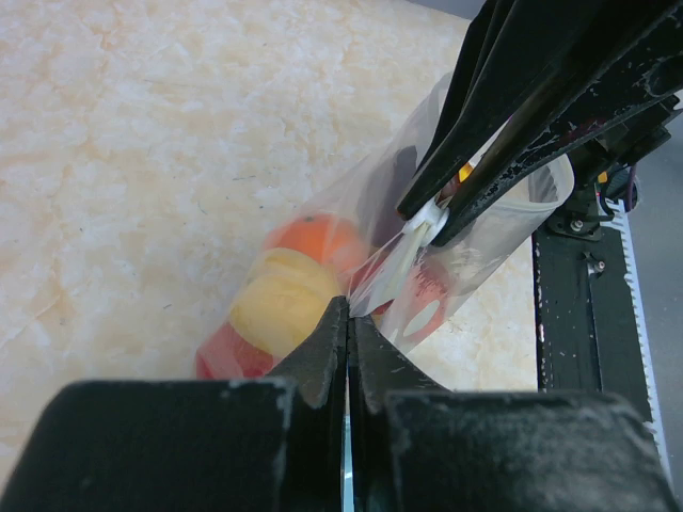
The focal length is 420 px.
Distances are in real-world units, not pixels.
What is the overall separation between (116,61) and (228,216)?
0.771 ft

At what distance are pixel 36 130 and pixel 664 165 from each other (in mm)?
770

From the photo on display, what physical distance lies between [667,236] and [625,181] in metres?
0.085

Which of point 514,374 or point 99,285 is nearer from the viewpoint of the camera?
point 99,285

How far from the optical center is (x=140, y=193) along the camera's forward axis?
1.336 ft

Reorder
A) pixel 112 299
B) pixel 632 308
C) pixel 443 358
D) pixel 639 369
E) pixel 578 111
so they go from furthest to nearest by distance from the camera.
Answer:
pixel 632 308, pixel 639 369, pixel 443 358, pixel 112 299, pixel 578 111

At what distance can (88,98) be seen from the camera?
43.9 centimetres

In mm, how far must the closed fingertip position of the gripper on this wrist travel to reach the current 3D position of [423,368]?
268

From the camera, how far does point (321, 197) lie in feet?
1.439

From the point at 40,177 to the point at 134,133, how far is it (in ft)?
0.319

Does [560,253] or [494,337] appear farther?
[560,253]

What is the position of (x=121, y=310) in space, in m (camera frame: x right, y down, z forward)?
(-0.197, 0.047, 0.360)

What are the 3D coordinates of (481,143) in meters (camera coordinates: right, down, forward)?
(0.038, -0.032, 0.117)

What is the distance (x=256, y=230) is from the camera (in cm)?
41.5

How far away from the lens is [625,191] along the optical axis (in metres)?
0.524

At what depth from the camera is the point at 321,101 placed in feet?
1.643

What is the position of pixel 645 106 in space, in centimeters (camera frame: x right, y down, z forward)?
(7.0, -3.6, 9.7)

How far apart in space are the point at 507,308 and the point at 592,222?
167 mm

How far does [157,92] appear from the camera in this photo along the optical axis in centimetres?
46.0

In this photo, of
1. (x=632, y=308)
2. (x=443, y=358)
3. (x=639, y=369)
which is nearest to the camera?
(x=443, y=358)

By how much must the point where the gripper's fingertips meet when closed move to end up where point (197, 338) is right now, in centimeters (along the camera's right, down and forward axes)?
(-13.1, 5.3, 21.4)

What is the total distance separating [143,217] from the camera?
39.8 cm

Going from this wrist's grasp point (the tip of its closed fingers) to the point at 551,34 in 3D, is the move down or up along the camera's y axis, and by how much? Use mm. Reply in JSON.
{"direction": "up", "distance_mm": 70}

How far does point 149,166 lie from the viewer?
0.421 meters

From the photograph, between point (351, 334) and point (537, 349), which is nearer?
point (351, 334)

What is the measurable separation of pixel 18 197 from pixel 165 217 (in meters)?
0.131

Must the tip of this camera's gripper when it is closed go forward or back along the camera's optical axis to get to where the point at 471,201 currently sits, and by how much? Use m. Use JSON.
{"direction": "back", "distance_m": 0.022}
